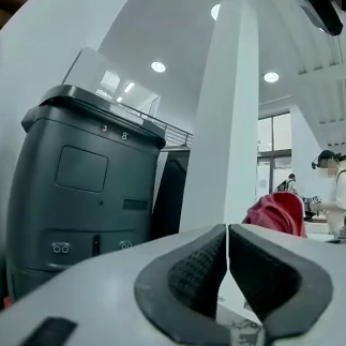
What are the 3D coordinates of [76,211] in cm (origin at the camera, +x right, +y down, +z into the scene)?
(-31.4, 12.8, 52.6)

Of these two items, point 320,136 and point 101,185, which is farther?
point 320,136

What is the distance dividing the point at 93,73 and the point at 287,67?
7.834 feet

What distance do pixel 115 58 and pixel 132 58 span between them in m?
0.411

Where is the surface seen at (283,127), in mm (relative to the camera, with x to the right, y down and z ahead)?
(3801, -1565, 4619)

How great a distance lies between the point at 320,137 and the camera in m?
3.088

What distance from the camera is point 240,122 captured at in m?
0.598

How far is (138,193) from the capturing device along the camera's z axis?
2.271 ft

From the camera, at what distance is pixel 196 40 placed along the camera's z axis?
2.267 m

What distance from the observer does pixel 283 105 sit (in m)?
3.949

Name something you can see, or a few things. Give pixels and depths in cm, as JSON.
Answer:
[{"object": "grey machine", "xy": [84, 184], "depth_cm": 54.2}]

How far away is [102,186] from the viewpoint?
58.4 centimetres

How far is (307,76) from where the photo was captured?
154.9 centimetres

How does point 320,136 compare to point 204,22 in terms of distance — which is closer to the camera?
point 204,22

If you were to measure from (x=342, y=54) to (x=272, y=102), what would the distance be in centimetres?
312.6

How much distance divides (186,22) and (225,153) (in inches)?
106.02

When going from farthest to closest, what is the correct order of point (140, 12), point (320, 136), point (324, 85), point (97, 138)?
1. point (320, 136)
2. point (140, 12)
3. point (324, 85)
4. point (97, 138)

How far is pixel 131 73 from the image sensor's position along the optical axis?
11.831ft
